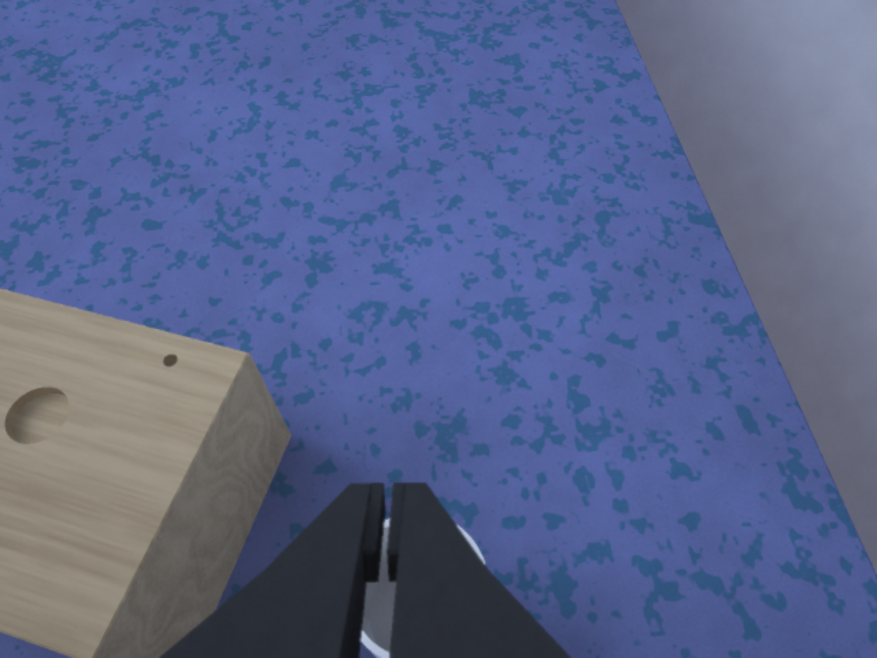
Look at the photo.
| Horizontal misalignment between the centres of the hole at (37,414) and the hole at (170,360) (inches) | 1.5 inches |
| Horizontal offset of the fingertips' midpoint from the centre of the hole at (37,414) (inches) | 4.3 inches |
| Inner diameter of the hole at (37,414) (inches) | 0.7 inches |
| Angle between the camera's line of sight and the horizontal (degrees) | 58° |
